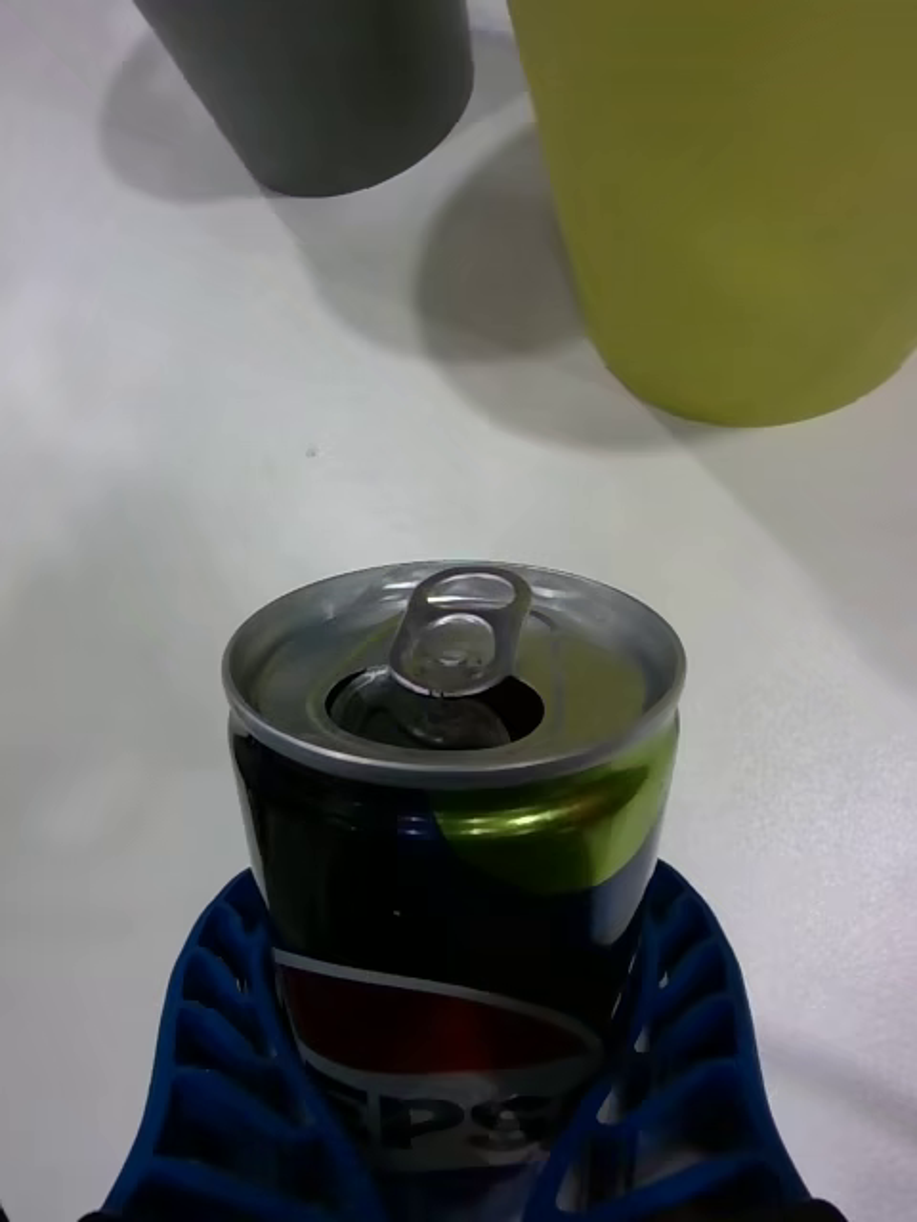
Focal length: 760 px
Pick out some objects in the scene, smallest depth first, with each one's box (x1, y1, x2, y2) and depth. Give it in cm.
- yellow cup: [510, 0, 917, 426]; 20.3 cm
- gray cup: [138, 0, 472, 197]; 37.8 cm

